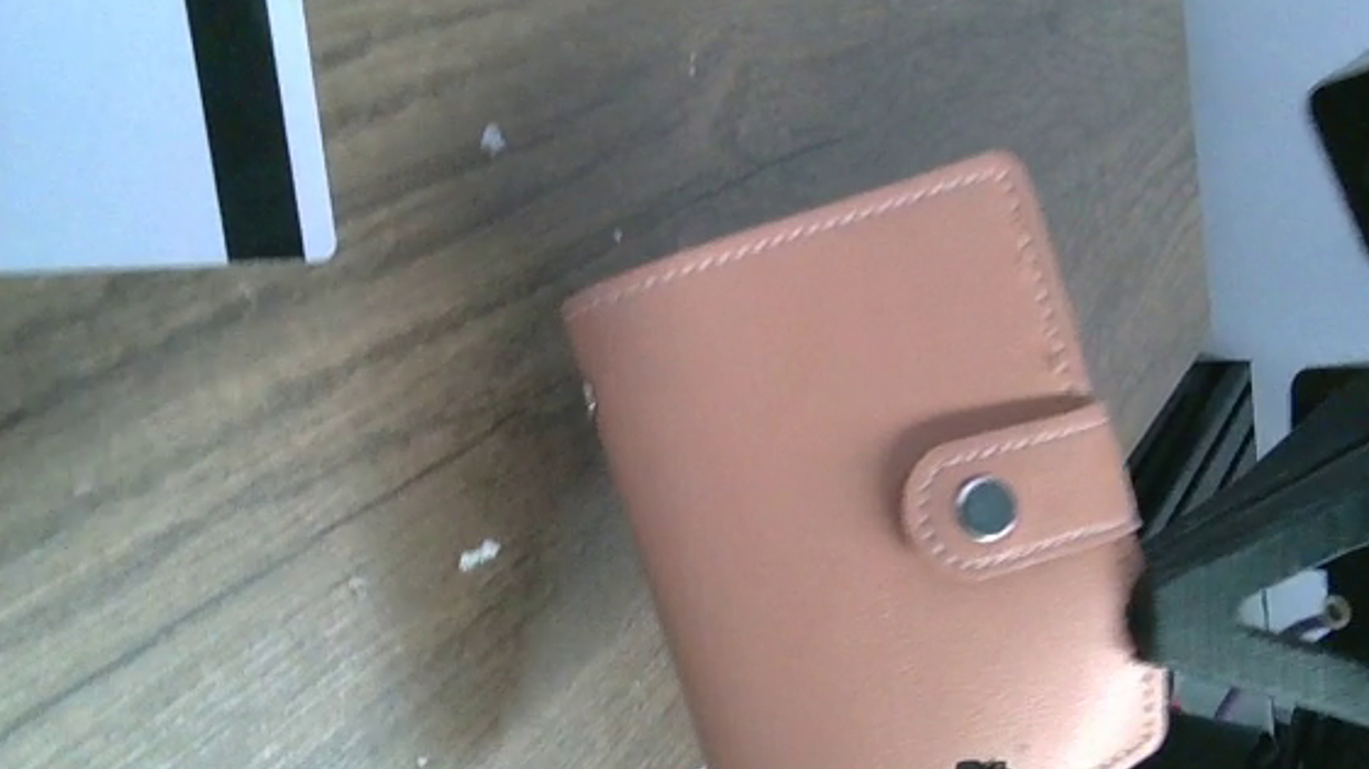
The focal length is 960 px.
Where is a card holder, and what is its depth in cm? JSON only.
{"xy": [860, 440], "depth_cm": 15.0}
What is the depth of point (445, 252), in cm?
17.3
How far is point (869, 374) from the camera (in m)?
0.150
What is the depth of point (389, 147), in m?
0.164
